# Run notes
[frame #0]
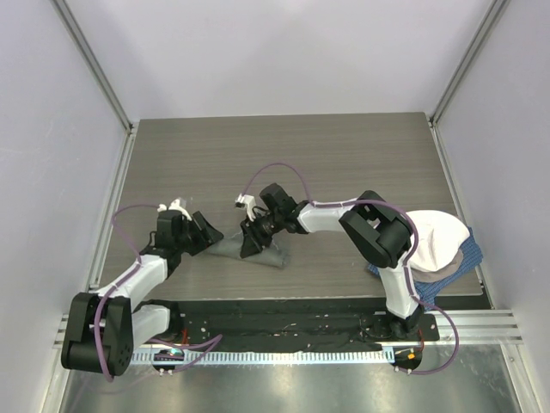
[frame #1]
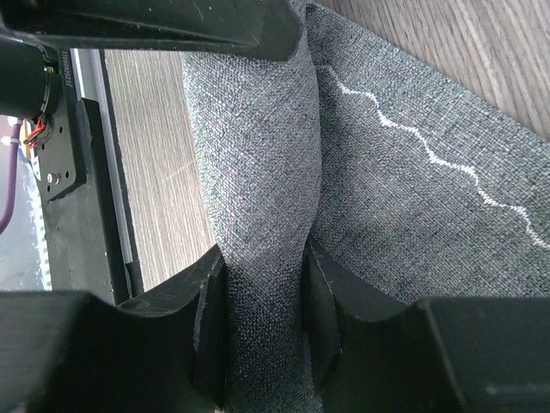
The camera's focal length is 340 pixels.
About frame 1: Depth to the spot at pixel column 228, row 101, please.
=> 11.6 centimeters
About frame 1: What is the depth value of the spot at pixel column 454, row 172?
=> 11.7 centimeters
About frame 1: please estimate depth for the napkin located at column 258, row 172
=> 11.6 centimeters
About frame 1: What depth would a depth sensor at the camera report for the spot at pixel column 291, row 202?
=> 12.1 centimeters
